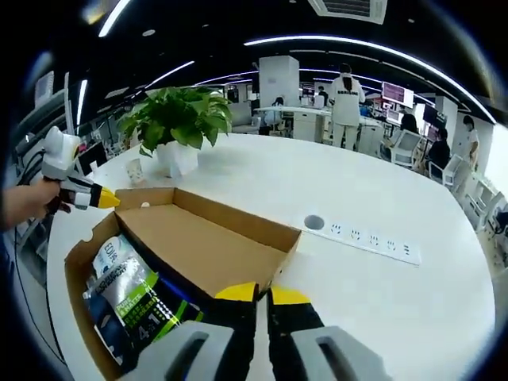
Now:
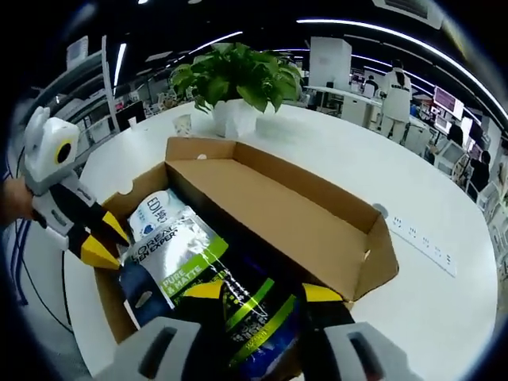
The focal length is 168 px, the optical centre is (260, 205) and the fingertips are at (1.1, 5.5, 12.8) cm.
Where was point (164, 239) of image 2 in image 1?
[116, 275]
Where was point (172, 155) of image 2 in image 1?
[120, 206]
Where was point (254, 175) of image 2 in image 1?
[189, 217]
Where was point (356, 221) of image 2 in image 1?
[277, 244]
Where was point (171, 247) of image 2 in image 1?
[121, 280]
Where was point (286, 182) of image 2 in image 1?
[216, 220]
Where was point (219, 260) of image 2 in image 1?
[152, 289]
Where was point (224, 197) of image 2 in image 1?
[158, 242]
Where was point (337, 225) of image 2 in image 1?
[257, 250]
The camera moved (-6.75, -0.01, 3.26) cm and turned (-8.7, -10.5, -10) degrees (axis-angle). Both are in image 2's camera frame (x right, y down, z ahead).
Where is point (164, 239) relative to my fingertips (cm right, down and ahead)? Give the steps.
Same point in image 1: (116, 275)
Lens distortion: too large to triangulate
Depth ≈ 15.2 cm
Right of the camera ≈ -10.1 cm
Down from the camera ≈ 3.6 cm
From the fingertips = (right, down, depth) − fingertips = (-10.1, 3.6, 15.2) − (1.1, 5.5, 12.8) = (-11.2, -1.9, 2.4) cm
Would the fingertips close on that exact spot? no
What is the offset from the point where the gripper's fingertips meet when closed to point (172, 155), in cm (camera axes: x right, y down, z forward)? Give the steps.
Same point in image 1: (120, 206)
Lens distortion: too large to triangulate
Depth ≈ 23.6 cm
Right of the camera ≈ -14.3 cm
Down from the camera ≈ -8.2 cm
From the fingertips = (right, down, depth) − fingertips = (-14.3, -8.2, 23.6) − (1.1, 5.5, 12.8) = (-15.4, -13.7, 10.8) cm
Would the fingertips close on that exact spot? no
